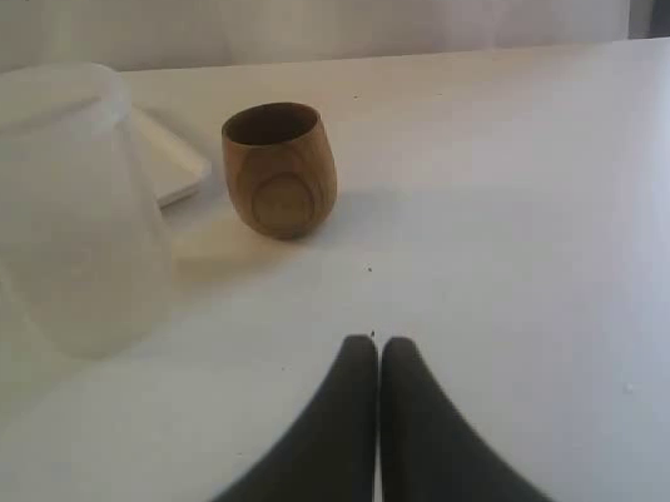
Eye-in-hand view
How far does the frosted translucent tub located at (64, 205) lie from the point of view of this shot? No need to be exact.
about 32 cm
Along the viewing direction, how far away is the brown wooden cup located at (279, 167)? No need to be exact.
about 42 cm
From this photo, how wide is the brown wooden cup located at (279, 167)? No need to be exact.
about 8 cm
